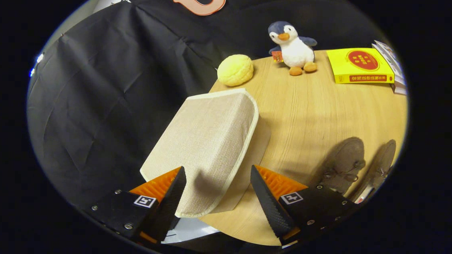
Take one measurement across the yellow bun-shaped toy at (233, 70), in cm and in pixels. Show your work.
Actual span ≈ 16.0 cm
Edge pixels: (216, 71), (254, 69)
Span in pixels = √((254 - 216)² + (71 - 69)²) = 38 px
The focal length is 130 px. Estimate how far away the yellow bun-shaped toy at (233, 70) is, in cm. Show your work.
Depth = focal length · actual span / span in pixels = 130 · 16.0 / 38 = 54.7 cm
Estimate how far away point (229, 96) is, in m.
0.240
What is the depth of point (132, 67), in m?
0.662
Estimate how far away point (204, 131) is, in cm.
21.3
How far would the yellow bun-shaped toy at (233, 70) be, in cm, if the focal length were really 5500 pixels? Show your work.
Depth = focal length · actual span / span in pixels = 5500 · 16.0 / 38 = 2315.8 cm
